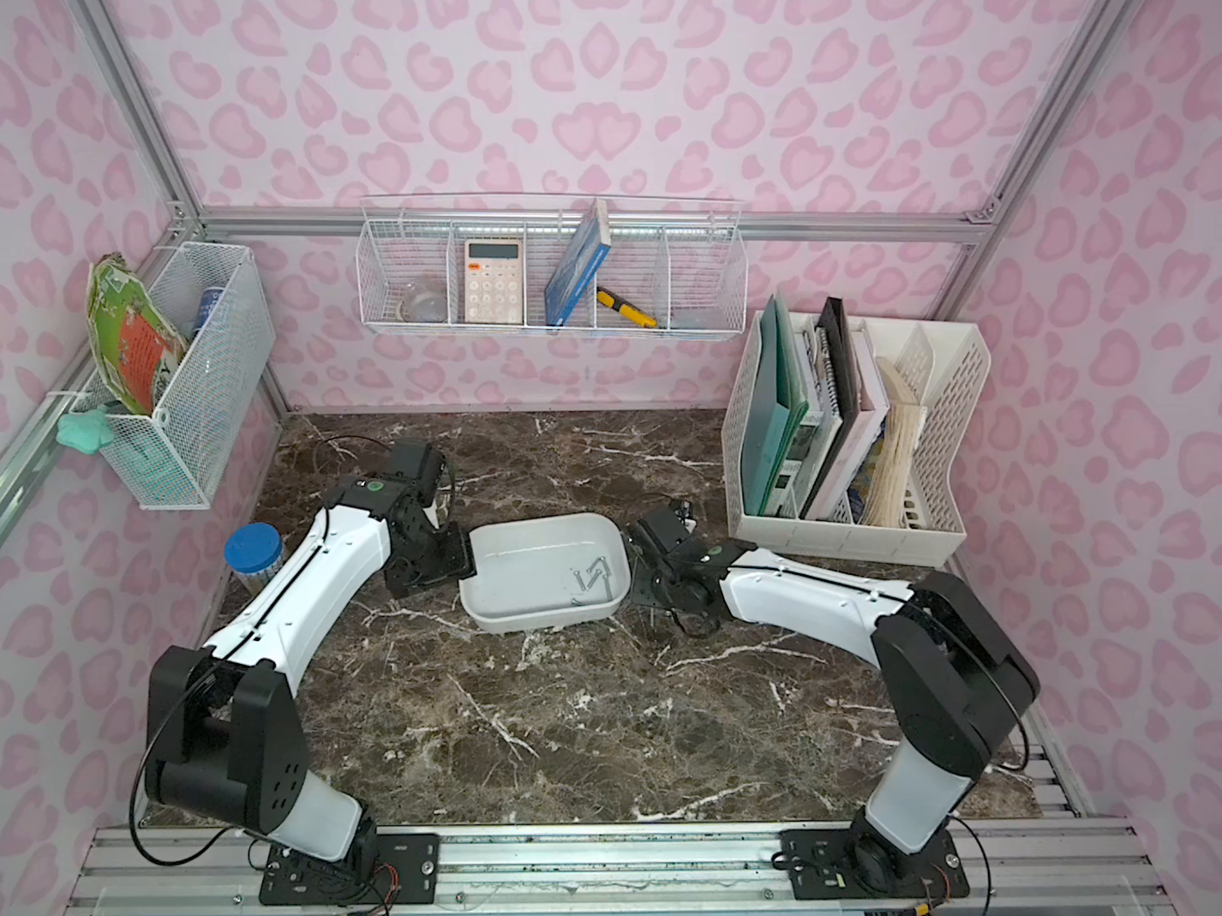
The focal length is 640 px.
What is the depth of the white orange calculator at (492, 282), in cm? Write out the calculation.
Edge pixels: (492, 239), (492, 324)
True size ~ 12.7 cm
Size in the image = 324 - 239 = 85 px
Depth = focal length * true size / size in the image = 640 * 12.7 / 85 = 95.6 cm
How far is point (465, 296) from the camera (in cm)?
97.5
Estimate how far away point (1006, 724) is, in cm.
47.4
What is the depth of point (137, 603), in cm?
86.7
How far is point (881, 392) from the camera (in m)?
0.881
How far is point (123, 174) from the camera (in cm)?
83.8
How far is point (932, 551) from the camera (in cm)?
99.4
